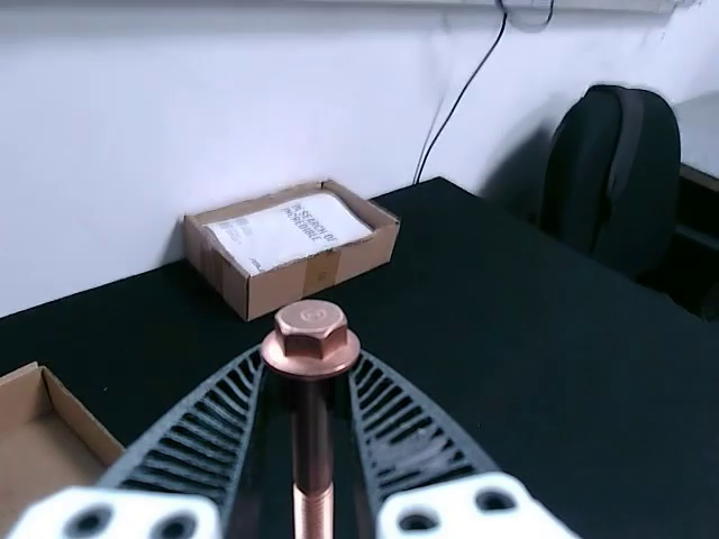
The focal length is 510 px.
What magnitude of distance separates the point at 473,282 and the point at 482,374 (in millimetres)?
135

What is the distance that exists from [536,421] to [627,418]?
0.09m

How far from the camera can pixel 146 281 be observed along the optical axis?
441 mm

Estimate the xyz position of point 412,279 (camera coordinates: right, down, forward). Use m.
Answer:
(0.067, 0.018, 0.532)

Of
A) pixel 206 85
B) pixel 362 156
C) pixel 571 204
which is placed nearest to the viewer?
pixel 206 85

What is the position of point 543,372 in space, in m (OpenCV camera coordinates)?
(0.173, 0.098, 0.455)

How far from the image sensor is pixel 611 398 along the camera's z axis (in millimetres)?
445

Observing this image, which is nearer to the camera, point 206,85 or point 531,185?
point 206,85

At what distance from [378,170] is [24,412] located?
17.35 inches

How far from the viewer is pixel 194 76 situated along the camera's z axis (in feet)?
1.28

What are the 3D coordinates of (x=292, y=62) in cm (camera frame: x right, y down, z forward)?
(-4.9, -17.5, 45.1)

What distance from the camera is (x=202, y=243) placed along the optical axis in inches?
16.86

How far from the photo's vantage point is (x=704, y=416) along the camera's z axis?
44.7 centimetres

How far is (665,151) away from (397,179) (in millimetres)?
596

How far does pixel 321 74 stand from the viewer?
1.582 feet

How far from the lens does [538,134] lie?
2.928ft

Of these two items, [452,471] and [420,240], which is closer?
[452,471]

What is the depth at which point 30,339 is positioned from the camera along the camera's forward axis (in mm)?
367

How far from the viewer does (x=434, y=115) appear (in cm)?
65.1

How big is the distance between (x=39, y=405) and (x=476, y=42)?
1.950 ft

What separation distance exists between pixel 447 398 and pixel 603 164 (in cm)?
59.6

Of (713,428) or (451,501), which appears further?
(713,428)

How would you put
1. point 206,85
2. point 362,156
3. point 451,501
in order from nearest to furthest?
point 451,501
point 206,85
point 362,156
